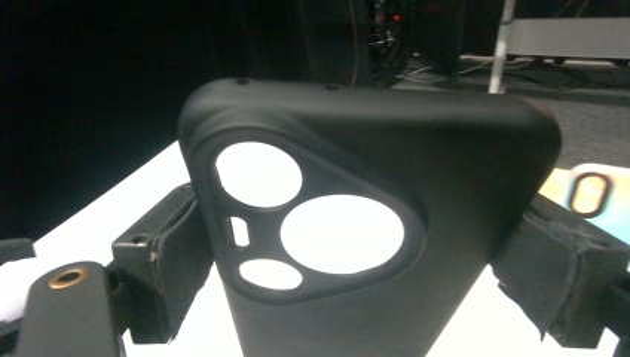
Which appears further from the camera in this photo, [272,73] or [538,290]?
[272,73]

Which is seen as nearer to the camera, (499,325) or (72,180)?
(499,325)

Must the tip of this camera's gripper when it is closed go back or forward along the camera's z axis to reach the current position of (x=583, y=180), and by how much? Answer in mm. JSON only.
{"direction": "forward", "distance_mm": 101}

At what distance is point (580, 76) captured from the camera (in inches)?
64.92

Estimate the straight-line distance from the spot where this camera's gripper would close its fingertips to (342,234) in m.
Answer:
0.038

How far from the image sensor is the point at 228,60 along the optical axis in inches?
61.44

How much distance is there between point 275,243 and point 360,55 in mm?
1576

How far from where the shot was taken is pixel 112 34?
1.024 m

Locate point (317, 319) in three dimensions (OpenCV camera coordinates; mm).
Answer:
(1, 40, 92)

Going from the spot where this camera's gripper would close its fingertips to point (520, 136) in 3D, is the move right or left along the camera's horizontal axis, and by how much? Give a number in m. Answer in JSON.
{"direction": "right", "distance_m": 0.031}

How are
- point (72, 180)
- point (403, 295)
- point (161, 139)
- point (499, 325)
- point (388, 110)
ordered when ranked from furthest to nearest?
point (161, 139), point (72, 180), point (499, 325), point (403, 295), point (388, 110)

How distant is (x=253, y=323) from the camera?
0.094 meters

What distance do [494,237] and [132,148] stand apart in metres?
1.286

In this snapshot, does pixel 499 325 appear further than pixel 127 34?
No

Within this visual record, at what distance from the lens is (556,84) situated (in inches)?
64.61

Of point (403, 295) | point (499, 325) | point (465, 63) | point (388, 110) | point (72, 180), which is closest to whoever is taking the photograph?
point (388, 110)

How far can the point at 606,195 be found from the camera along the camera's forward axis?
0.680ft

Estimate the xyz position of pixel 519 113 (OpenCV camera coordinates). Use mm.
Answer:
(39, -12, 61)

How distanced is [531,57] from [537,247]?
2162 mm

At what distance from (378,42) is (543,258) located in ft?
5.942

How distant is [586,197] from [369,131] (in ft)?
0.758

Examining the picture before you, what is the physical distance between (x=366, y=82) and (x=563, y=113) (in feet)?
3.017

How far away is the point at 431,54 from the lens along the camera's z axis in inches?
71.30

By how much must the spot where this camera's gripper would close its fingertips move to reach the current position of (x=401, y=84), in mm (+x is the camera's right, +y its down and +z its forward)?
(518, -570, 1826)

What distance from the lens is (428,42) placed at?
180.7 cm

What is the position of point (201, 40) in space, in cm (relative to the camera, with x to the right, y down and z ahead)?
(-47.7, -57.9, 136.0)

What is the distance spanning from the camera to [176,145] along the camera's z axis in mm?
610
